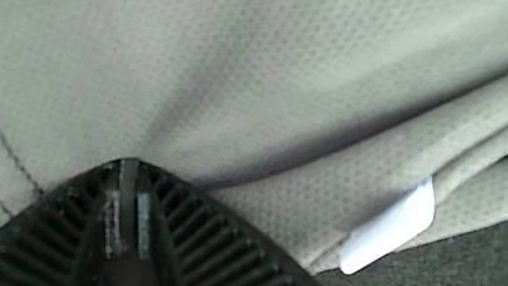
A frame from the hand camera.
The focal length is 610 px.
Camera distance of the small white tag at x=389, y=229, in mm? A rough figure will do. Answer in a sentence.
Answer:
The distance between the lens and the small white tag at x=389, y=229 is 154 millimeters.
How much length does the small white tag at x=389, y=229 have, in mm? A rough figure will do. Answer in a sentence.
Answer:
The real-world length of the small white tag at x=389, y=229 comes to approximately 31 millimeters.
